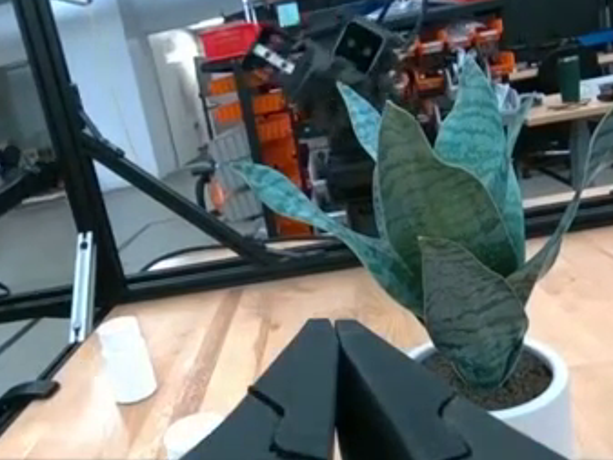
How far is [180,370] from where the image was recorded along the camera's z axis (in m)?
0.573

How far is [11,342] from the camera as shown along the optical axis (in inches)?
109.17

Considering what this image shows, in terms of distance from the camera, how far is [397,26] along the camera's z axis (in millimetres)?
2249

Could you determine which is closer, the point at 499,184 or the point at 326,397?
the point at 326,397

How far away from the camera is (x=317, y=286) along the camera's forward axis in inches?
28.84

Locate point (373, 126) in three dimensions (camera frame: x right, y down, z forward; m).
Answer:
(0.036, -0.057, 0.326)

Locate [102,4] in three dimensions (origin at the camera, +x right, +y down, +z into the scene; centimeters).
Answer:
(-167.7, -185.2, 474.1)

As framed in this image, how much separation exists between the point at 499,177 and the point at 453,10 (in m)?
2.103

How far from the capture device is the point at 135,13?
15.707 ft

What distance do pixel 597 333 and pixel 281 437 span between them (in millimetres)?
503

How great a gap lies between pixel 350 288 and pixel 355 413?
0.624 metres

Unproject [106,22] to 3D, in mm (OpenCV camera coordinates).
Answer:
(-1652, -1708, 4760)

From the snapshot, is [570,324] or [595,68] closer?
[570,324]

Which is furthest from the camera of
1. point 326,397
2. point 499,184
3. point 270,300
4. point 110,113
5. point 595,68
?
point 110,113

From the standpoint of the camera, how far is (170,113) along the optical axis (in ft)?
16.187

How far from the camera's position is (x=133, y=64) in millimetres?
4834

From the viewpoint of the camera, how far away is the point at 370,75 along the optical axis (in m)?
0.592

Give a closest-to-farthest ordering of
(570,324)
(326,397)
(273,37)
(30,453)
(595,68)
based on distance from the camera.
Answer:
(326,397) < (30,453) < (570,324) < (273,37) < (595,68)

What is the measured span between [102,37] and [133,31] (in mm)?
258

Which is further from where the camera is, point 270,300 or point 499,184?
point 270,300

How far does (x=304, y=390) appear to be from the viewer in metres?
0.074

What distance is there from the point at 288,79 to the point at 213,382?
0.301 m

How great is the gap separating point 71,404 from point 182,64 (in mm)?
4689
